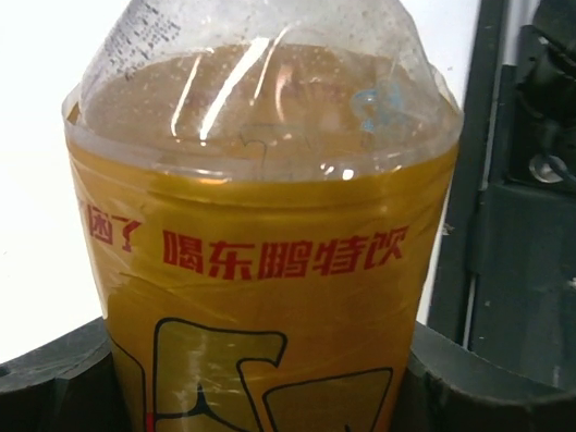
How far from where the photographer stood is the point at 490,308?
369 millimetres

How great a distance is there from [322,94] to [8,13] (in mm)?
625

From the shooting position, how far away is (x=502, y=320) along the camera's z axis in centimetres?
36.4

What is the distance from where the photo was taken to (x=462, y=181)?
42.8cm

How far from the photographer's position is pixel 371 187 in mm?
61

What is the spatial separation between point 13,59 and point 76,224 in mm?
231

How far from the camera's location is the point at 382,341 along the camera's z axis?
75 millimetres

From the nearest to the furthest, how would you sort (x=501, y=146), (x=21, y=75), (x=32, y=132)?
(x=501, y=146), (x=32, y=132), (x=21, y=75)

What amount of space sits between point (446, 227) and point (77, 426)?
374mm

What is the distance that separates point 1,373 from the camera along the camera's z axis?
7.3 cm

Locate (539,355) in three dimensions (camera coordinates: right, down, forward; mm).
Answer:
(190, 105, 351)

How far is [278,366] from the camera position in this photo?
0.069m

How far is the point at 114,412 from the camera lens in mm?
92

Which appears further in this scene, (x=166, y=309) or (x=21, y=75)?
(x=21, y=75)

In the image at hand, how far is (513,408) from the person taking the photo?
0.159 ft

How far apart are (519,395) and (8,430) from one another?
67 mm

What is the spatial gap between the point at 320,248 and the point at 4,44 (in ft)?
1.954

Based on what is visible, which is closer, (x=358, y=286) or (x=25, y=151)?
(x=358, y=286)

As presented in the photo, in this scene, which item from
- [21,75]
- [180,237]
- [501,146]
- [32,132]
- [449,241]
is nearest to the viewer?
[180,237]

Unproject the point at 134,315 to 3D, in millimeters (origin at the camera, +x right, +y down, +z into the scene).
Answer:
(-23, 15, 71)

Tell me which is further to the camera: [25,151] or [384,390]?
[25,151]

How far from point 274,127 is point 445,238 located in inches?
14.52

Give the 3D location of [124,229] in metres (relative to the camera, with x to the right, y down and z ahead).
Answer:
(-0.022, 0.002, 0.063)
